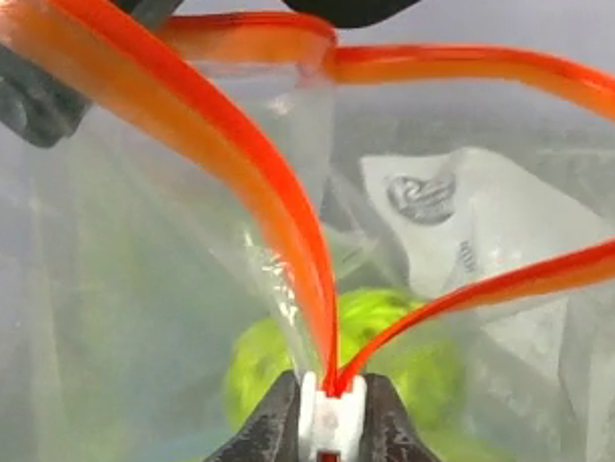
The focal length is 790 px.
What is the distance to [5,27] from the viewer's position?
0.11 m

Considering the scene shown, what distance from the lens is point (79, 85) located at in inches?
4.68

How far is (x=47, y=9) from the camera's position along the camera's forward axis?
11.1 centimetres

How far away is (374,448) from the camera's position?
0.333ft
